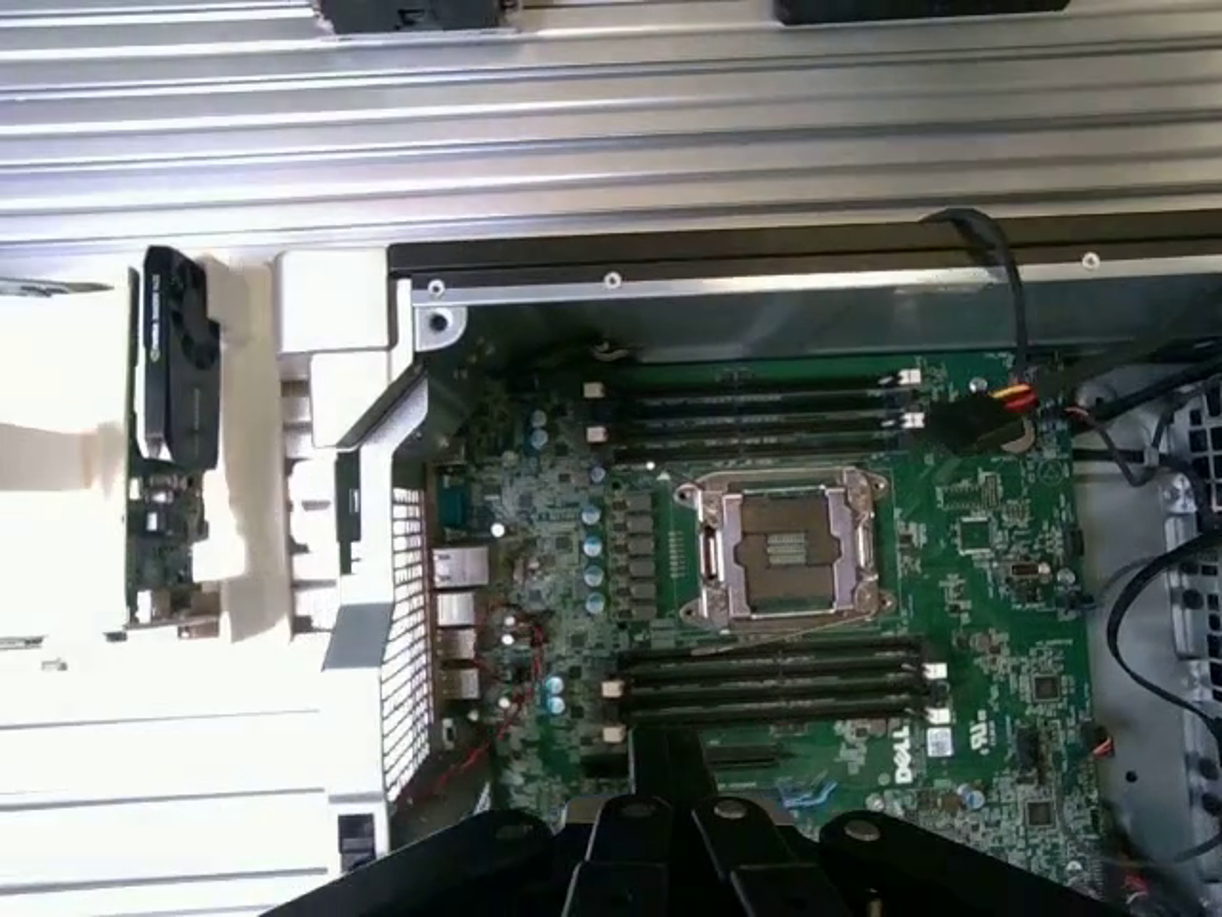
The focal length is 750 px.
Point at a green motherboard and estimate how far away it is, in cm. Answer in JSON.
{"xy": [995, 553], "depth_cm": 36.2}
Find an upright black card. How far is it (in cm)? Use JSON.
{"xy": [172, 344], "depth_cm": 30.9}
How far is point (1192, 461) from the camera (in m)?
0.37
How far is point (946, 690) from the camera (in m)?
0.35
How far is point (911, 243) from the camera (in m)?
0.21
